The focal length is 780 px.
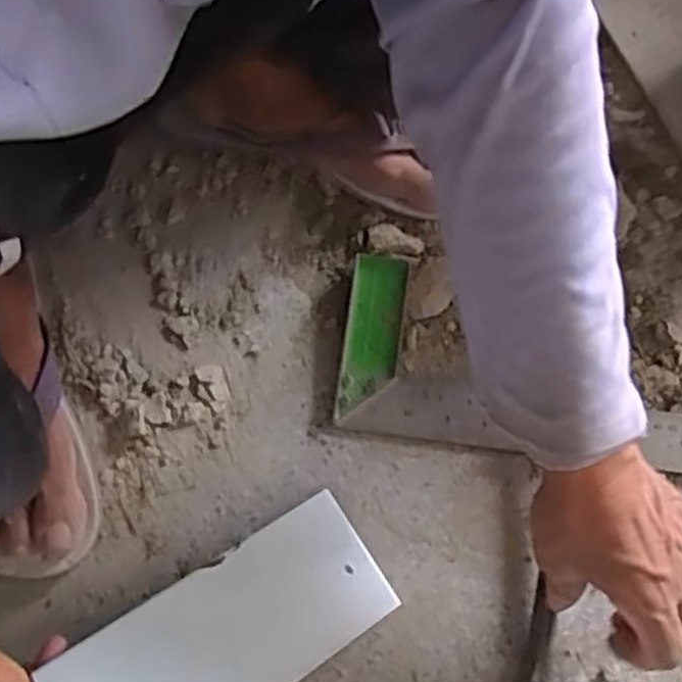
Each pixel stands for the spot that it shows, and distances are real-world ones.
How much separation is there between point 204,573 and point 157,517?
2.31 inches

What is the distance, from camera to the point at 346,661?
47.5cm

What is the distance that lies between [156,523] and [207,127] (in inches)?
11.60

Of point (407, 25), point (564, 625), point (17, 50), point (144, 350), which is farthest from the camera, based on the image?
point (144, 350)

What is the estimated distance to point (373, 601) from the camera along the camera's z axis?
48.0cm

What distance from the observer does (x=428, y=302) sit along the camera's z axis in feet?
1.795

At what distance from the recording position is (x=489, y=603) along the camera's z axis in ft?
1.602

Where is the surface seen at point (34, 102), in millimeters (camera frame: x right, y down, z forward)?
(-102, -80, 267)

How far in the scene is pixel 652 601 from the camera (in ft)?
1.263

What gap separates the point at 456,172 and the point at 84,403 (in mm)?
313

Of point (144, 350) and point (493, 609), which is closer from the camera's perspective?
point (493, 609)

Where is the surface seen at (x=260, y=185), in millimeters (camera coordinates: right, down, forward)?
(-60, -118, 597)

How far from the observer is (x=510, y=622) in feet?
1.592

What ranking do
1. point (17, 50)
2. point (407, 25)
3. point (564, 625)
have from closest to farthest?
1. point (17, 50)
2. point (407, 25)
3. point (564, 625)

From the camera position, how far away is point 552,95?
1.033 ft

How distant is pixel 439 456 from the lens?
0.522 meters

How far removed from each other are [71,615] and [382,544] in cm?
19.6

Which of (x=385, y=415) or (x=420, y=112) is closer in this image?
(x=420, y=112)

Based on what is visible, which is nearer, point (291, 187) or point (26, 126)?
point (26, 126)

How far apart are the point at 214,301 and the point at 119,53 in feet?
0.951

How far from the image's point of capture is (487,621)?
1.590 feet

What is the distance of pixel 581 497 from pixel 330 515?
0.578 ft

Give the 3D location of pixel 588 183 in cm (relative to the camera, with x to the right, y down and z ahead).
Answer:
(10.7, -6.8, 33.4)
